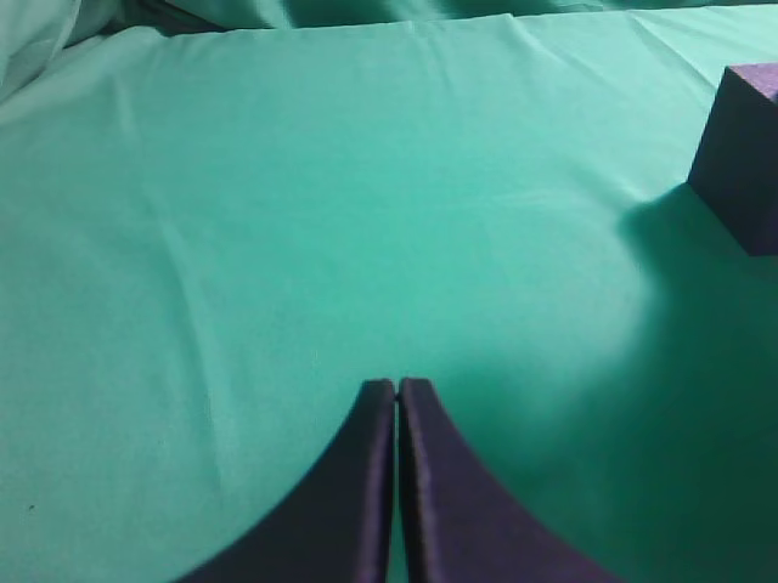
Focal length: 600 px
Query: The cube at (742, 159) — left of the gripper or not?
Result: no
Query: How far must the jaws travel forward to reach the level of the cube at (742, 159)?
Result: Roughly 0.218 m.
